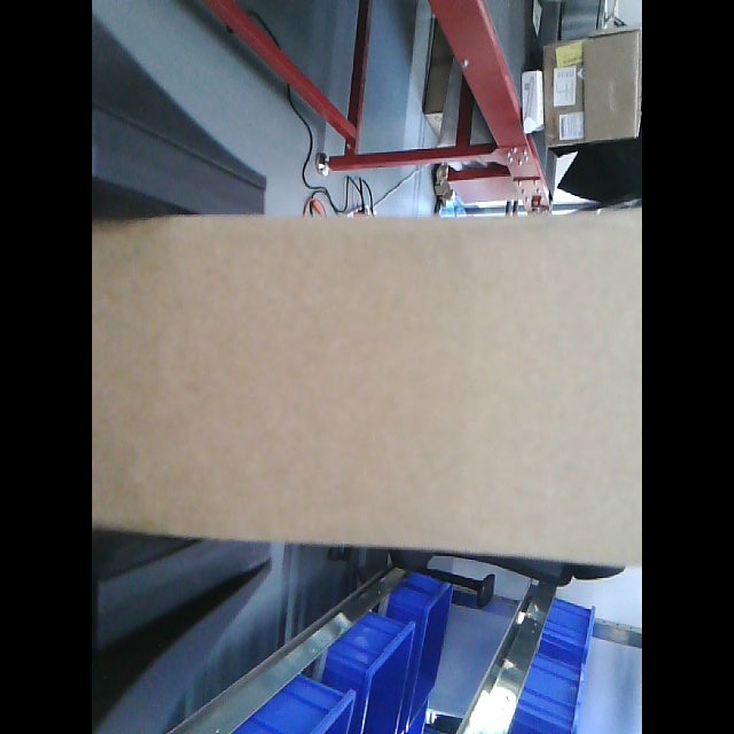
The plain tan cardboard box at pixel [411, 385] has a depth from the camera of 77 mm.
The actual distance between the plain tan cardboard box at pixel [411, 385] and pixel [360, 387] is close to 7 mm.
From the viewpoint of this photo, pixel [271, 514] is 79 mm away.
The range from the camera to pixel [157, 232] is 79 mm.
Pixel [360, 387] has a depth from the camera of 77 mm.
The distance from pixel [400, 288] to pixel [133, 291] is 37 mm.
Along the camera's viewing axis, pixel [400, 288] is 77 mm out.
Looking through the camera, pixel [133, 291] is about 80 mm away.
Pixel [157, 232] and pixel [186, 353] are 17 mm apart.
